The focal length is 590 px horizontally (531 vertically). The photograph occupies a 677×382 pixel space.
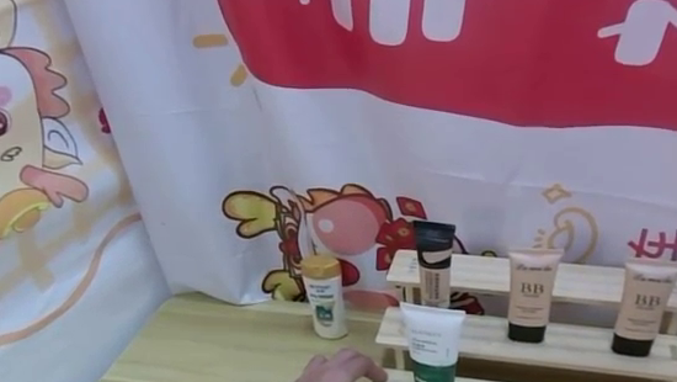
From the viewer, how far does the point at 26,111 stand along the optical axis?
0.577 metres

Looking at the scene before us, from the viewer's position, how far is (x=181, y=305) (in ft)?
2.491

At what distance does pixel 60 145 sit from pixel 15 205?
8.3 centimetres

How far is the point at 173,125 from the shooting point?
658 mm

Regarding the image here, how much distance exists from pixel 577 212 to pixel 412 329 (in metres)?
0.222

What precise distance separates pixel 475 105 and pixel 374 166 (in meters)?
0.143

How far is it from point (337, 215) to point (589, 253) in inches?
10.77

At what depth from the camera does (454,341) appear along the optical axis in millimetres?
474

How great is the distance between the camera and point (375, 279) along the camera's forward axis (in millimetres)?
691

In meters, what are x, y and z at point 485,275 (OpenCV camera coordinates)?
(0.158, 0.101, 0.614)

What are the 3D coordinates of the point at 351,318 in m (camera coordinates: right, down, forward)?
(0.017, 0.166, 0.690)

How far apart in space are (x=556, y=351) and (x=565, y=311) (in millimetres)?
101

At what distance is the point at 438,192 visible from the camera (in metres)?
0.606

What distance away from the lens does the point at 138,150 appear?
2.202ft

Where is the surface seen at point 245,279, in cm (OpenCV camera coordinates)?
(-11.1, 12.2, 74.8)

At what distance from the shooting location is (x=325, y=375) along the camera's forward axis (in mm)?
501

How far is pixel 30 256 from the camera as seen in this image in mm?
596

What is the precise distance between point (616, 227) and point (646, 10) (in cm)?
23.4
